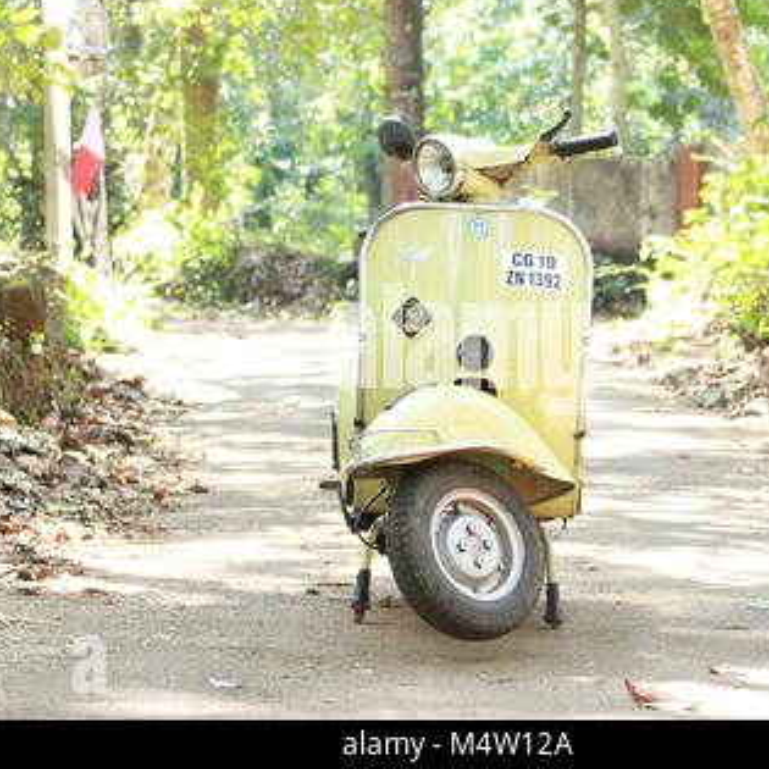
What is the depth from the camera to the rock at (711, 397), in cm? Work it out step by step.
Opposite edges: (698, 397), (729, 397)
Actual size across the line of sight ≈ 17.8 cm
Apparent size = 729 − 698 = 31 px
Focal length ≈ 1940 px
Distance from the camera = focal length × actual size / apparent size = 1940 × 17.8 / 31 = 1113.9 cm
